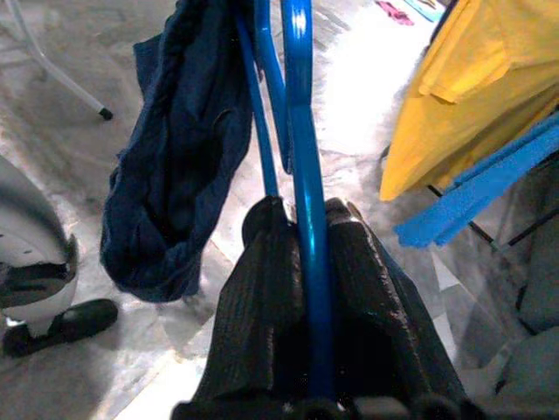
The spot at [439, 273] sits 1124 mm from the camera.
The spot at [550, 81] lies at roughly 760 mm from the camera.
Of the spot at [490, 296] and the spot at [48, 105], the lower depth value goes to the spot at [48, 105].
